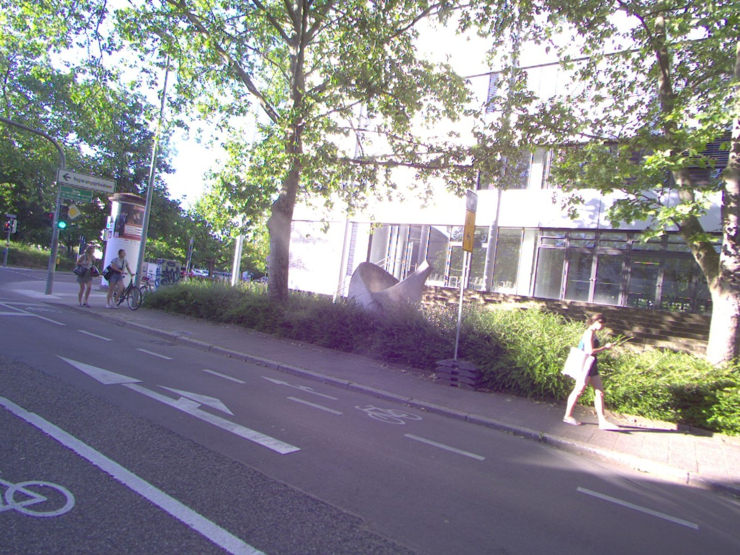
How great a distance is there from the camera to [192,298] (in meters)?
13.7

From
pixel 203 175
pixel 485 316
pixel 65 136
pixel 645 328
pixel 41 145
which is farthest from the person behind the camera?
pixel 65 136

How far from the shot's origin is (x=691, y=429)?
6.56 meters

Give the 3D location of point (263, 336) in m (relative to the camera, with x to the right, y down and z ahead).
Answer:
(-2.72, 1.46, 11.81)

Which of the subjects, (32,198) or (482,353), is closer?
(482,353)

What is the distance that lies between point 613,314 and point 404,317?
8897mm

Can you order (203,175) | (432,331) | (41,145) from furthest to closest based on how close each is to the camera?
(41,145)
(203,175)
(432,331)

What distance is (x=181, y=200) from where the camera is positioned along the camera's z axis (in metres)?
44.0

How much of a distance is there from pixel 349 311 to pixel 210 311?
16.2 ft

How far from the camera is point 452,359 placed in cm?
876

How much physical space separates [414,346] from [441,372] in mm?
981

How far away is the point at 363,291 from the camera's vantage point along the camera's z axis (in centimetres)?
1092

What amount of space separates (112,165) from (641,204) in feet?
130

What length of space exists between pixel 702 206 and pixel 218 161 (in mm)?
15469

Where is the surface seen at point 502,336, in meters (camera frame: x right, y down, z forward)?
(2.58, 1.10, 8.74)

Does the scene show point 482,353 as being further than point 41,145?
No

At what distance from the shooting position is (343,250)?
2218 centimetres

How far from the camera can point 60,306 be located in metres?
13.9

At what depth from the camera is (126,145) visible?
128ft

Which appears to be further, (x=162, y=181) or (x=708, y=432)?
(x=162, y=181)

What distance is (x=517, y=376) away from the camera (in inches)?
311

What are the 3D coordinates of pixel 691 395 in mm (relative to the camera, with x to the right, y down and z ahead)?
(4851, 1713, 6677)

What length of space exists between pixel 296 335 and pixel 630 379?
7.36 meters
